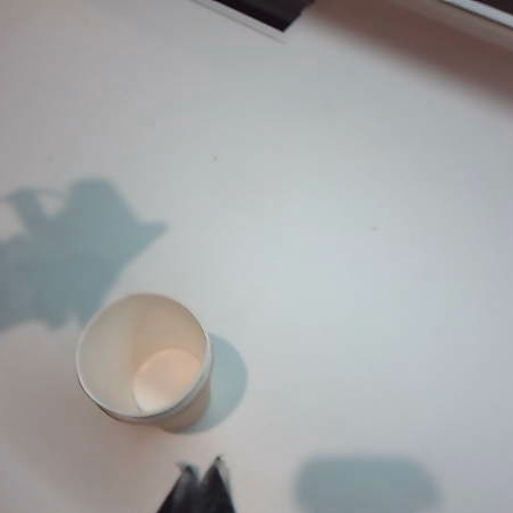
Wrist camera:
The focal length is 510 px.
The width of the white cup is 8.0 cm.
